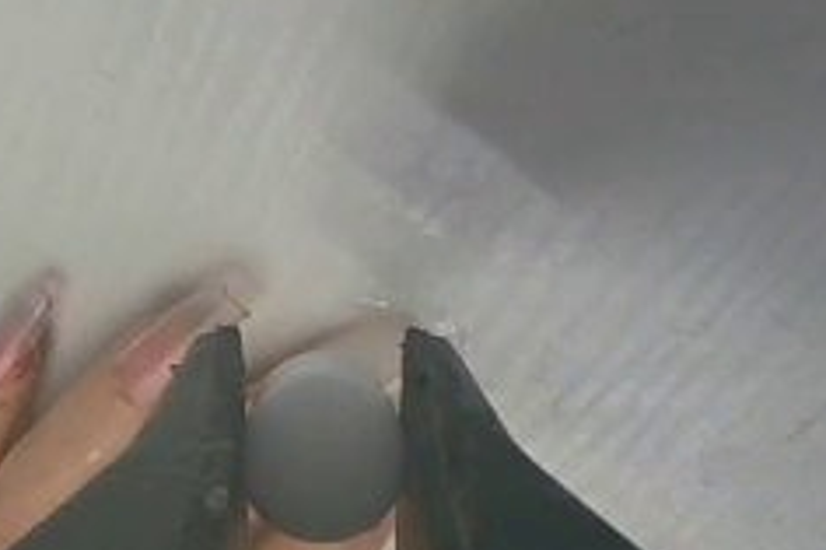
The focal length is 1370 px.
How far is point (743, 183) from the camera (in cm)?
14.4
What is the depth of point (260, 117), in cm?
17.0
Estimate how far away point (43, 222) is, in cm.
19.9
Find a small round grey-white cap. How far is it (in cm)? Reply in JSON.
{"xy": [320, 425], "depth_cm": 12.5}
